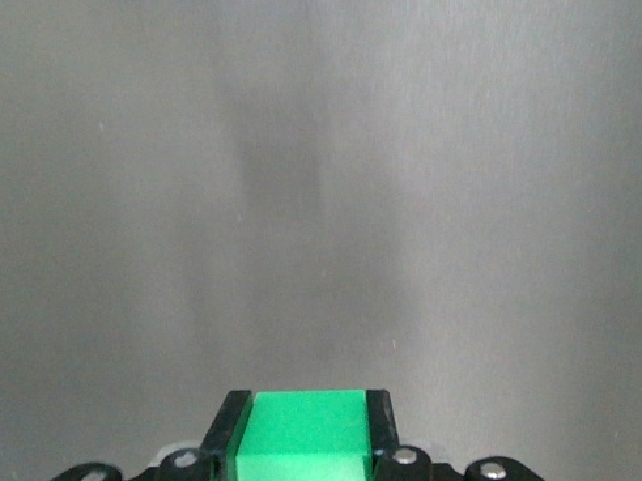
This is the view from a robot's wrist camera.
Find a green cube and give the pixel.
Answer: (301, 468)
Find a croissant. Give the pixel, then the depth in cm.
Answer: croissant not found
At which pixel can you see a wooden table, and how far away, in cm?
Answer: wooden table not found
